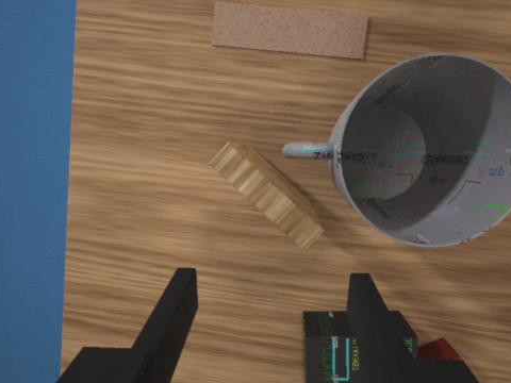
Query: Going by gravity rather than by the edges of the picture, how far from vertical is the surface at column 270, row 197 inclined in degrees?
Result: 90 degrees
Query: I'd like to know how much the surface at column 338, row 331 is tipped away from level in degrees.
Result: 89 degrees
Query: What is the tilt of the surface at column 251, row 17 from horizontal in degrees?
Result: 0 degrees
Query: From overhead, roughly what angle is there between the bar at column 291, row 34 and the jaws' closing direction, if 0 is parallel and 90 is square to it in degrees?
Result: 5 degrees
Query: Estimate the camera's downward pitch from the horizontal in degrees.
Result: 81 degrees
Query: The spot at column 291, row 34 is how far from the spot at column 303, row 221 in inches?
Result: 6.8in
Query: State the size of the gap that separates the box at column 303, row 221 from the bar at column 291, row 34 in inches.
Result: 3.2in
